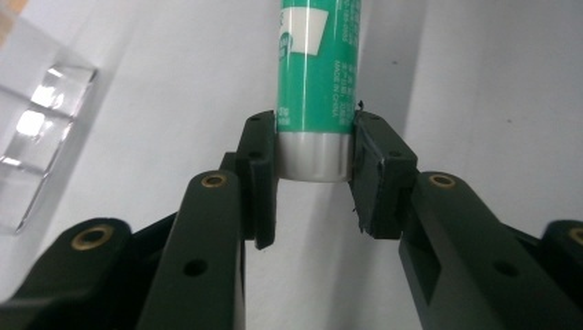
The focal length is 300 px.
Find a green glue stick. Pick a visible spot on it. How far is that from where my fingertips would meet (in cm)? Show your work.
Where the fingertips would meet: at (304, 152), depth ≈ 10.8 cm
Green glue stick: at (318, 22), depth ≈ 7.7 cm
Forward = object depth - fingertip depth = 7.7 - 10.8 = -3.1 cm
Right of the fingertips ≈ 0.2 cm
Down from the fingertips ≈ -3.2 cm
Total distance = √(forward² + right² + down²) = √((-3.1)² + 0.2² + (-3.2)²) = 4.5 cm
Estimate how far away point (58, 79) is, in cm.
19.6
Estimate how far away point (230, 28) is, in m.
0.187
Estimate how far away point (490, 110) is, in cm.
12.3
